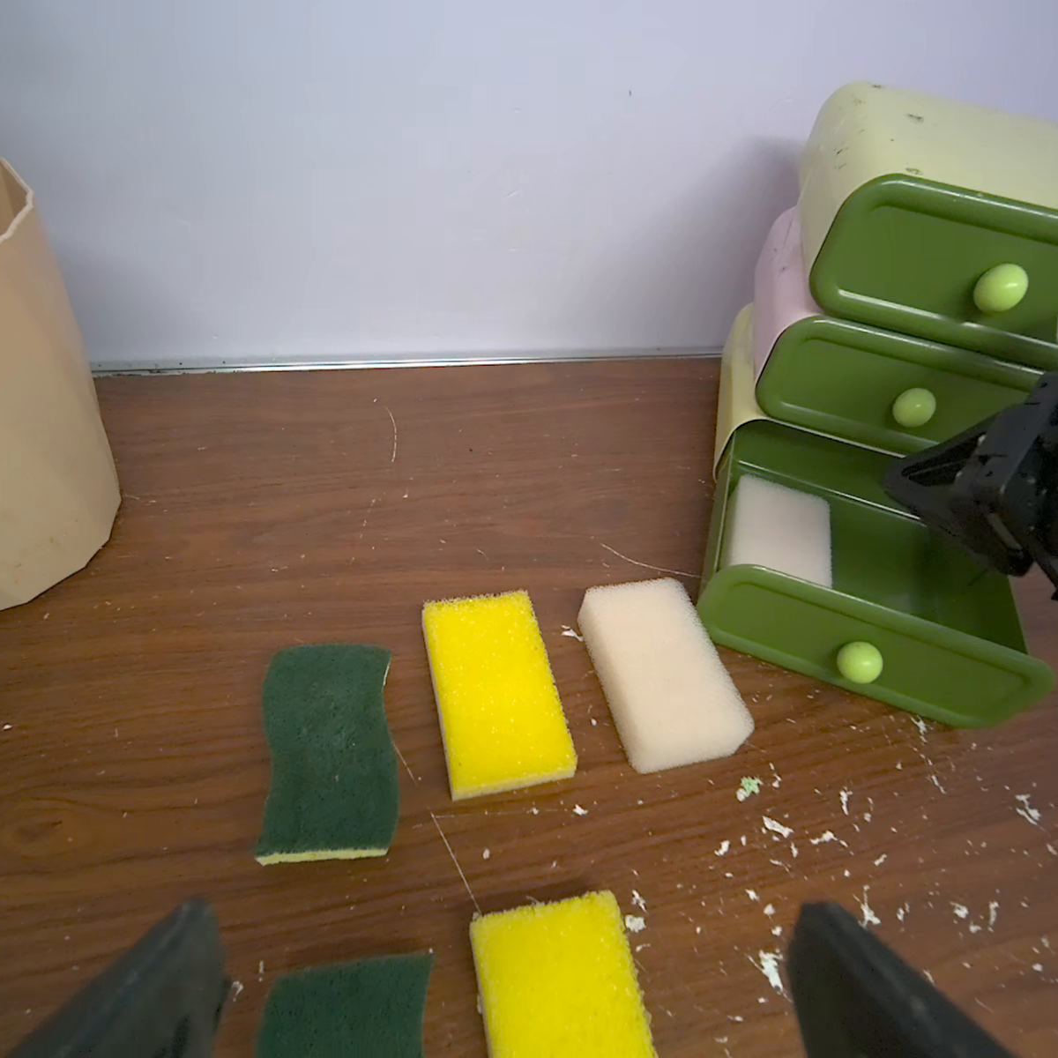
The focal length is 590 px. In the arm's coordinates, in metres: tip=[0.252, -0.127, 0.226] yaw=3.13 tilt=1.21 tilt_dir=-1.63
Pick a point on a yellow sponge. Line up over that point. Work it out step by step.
Yellow sponge: at (497, 699)
Where the gripper would land: below the picture
Offset right in the picture ≈ 0.024 m
Offset up in the picture ≈ 0.152 m
Picture right, in the arm's axes = (cos(yaw), sin(yaw)) = (cos(3.13), sin(3.13)) = (-1.000, 0.012)
Picture up, in the arm's axes = (-sin(yaw), cos(yaw)) = (-0.012, -1.000)
Move = offset right × picture right + offset up × picture up = 0.024 × (-1.000, 0.012) + 0.152 × (-0.012, -1.000) = (-0.026, -0.152) m
Target = tip + move = (0.252, -0.127) + (-0.026, -0.152) = (0.226, -0.279) m
Length of the move = √((-0.026)² + (-0.152)²) = 0.154 m
Lined up before moving (within 0.02 m)? 0.154 ≥ 0.02, so no
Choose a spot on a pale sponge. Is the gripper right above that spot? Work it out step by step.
Pale sponge: at (680, 714)
Where the gripper would land: below the picture
Offset right in the picture ≈ 0.130 m
Offset up in the picture ≈ 0.148 m
Picture right, in the arm's axes = (cos(yaw), sin(yaw)) = (cos(3.13), sin(3.13)) = (-1.000, 0.012)
Picture up, in the arm's axes = (-sin(yaw), cos(yaw)) = (-0.012, -1.000)
Move = offset right × picture right + offset up × picture up = 0.130 × (-1.000, 0.012) + 0.148 × (-0.012, -1.000) = (-0.132, -0.146) m
Target = tip + move = (0.252, -0.127) + (-0.132, -0.146) = (0.120, -0.273) m
Length of the move = √((-0.132)² + (-0.146)²) = 0.197 m
Lined up (within 0.02 m)? 0.197 ≥ 0.02, so no
